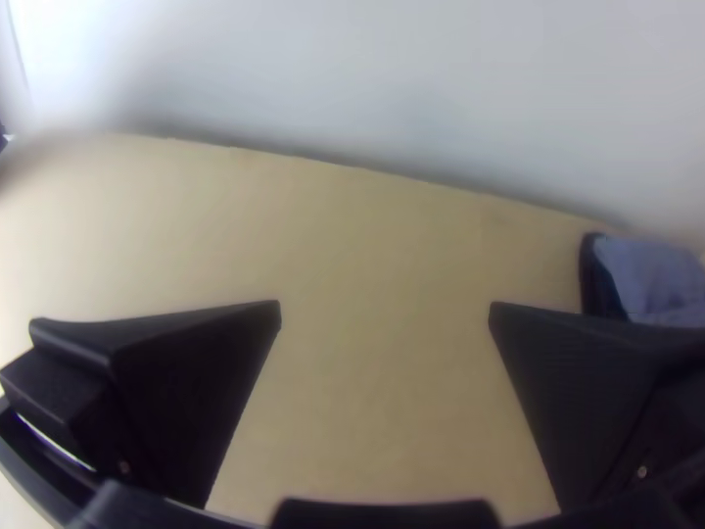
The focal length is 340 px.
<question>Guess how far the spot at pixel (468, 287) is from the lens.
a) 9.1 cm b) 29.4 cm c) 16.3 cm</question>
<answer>b</answer>
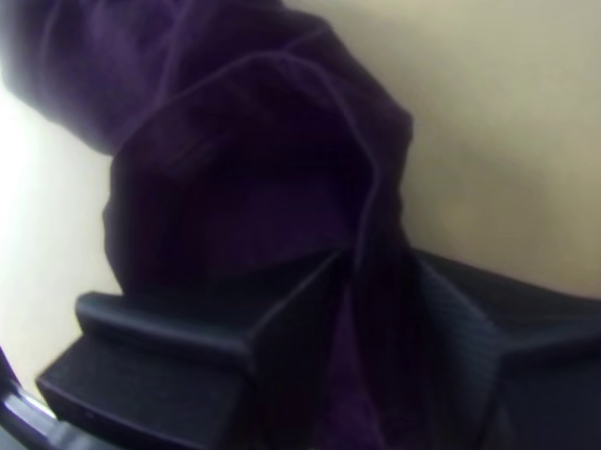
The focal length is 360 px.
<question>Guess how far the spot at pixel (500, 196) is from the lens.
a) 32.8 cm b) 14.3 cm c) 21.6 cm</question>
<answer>b</answer>
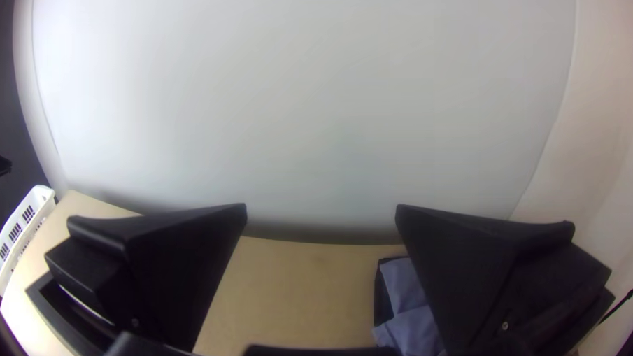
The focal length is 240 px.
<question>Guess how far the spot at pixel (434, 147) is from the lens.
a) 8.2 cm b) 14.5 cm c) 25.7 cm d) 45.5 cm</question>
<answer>d</answer>
